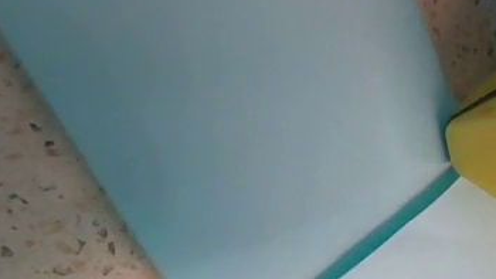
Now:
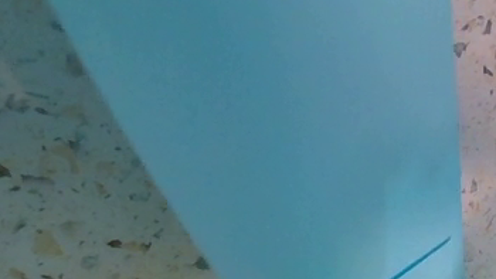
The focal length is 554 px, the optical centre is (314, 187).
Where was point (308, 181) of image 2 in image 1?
[386, 37]
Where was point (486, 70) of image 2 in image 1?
out of view
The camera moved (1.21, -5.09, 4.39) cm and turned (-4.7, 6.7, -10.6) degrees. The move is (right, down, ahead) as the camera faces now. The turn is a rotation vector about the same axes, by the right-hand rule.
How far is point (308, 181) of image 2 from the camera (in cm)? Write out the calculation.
Match in image 1: (386, 37)
Lens distortion: small
Without the rotation = (386, 37) rotated by (4.7, -6.7, 10.6) degrees = (353, -1)
Parallax in y = -1 - 181 = -182 px
Pixels from centre = -1 - 187 = -188 px
Depth = (focal length * move down - pixels from centre * move ahead) / parallax = (554 * (-5.09) - (-188) * 4.39) / (-182) = (-2819.86 - (-825.32)) / (-182) = -1994.54 / (-182) = 11.0 cm
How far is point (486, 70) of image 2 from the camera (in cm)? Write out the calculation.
Match in image 1: out of view, so can't triangulate
Estimated depth ≈ 12.9 cm
